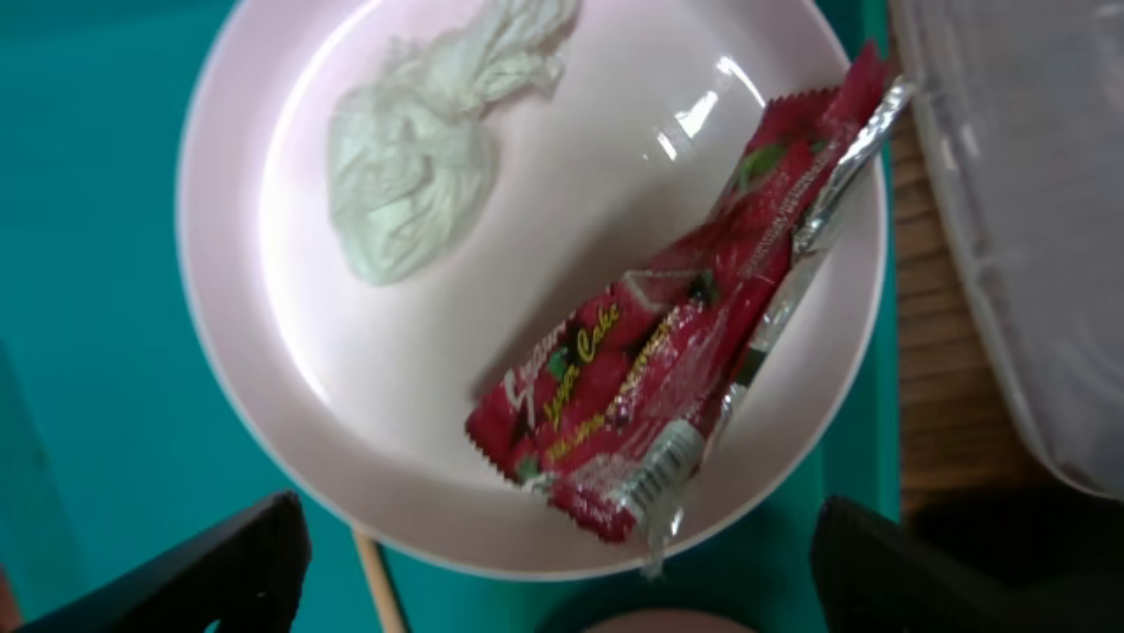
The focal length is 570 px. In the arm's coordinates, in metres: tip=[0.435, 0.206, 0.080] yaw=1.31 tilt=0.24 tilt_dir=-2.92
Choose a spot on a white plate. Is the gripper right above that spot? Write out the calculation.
White plate: at (353, 363)
Going straight down, the gripper lands at: (581, 405)
Gap right in the image: about -0.073 m
Gap up in the image: about 0.001 m
Image right, in the arm's axes = (cos(yaw), sin(yaw)) = (cos(1.31), sin(1.31)) = (0.258, 0.966)
Image up, in the arm's axes = (-sin(yaw), cos(yaw)) = (-0.966, 0.258)
Move = gap right * image right + gap up * image up = -0.073 * (0.258, 0.966) + 0.001 * (-0.966, 0.258) = (-0.020, -0.070) m
Target = tip + move = (0.435, 0.206) + (-0.020, -0.070) = (0.415, 0.136) m
Distance to move = sqrt((-0.020)^2 + (-0.070)^2) = 0.073 m
Lined up (within 0.02 m)? 0.073 >= 0.02, so no
